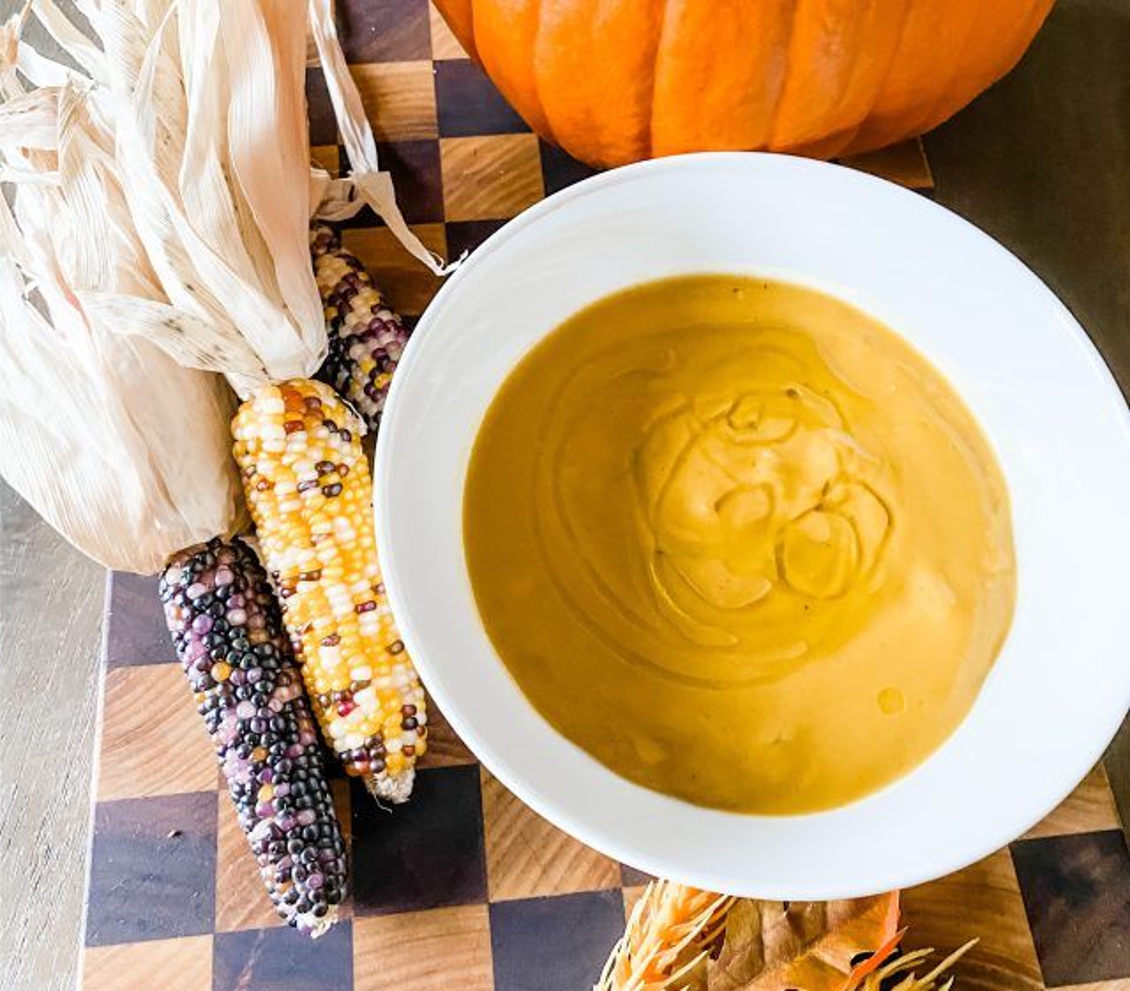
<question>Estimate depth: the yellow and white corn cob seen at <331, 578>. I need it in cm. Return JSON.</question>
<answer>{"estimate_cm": 63.6}</answer>
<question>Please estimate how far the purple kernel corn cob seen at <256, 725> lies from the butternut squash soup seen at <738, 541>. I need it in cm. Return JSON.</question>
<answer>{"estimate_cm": 15.8}</answer>
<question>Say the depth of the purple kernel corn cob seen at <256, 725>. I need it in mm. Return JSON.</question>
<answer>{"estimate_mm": 619}</answer>
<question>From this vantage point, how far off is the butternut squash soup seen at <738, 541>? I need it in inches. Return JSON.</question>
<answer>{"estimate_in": 24.4}</answer>
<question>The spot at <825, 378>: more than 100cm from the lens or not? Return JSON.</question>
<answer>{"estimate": false}</answer>
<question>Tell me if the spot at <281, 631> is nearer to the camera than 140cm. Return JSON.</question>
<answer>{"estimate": true}</answer>
